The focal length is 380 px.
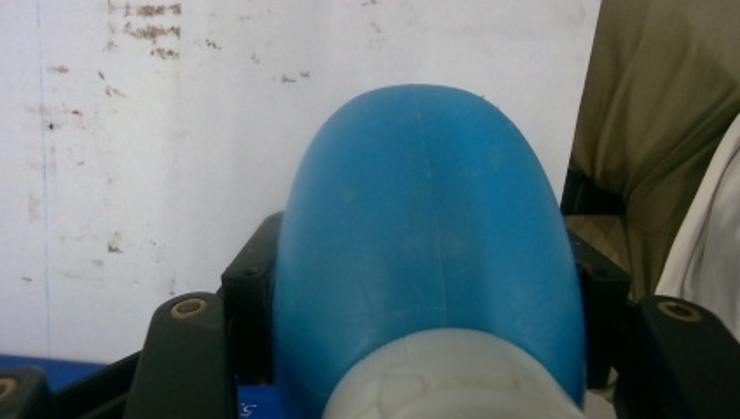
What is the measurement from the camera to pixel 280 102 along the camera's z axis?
0.21m

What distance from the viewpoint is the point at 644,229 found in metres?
0.33

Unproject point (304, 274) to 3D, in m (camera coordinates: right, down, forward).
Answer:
(-0.013, 0.012, 0.073)

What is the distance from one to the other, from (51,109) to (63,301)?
112 mm

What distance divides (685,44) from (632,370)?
329mm

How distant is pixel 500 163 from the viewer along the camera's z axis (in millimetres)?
81

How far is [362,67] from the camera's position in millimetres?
206

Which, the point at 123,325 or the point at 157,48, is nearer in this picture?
the point at 157,48

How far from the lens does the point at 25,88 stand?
0.21 meters

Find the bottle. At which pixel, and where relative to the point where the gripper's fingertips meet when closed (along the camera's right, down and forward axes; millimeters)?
(426,236), offset (1, -3, -43)

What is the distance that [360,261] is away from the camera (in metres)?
0.07

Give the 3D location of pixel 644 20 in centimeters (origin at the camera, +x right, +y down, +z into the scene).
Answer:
(21.5, -14.9, 29.4)

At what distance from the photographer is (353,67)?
0.676 ft

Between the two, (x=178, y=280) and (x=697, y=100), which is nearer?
(x=178, y=280)

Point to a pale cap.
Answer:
(452, 384)

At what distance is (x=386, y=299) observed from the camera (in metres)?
0.07

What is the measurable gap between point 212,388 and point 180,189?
0.19 meters

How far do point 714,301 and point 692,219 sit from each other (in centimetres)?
6.0

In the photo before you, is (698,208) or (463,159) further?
(698,208)
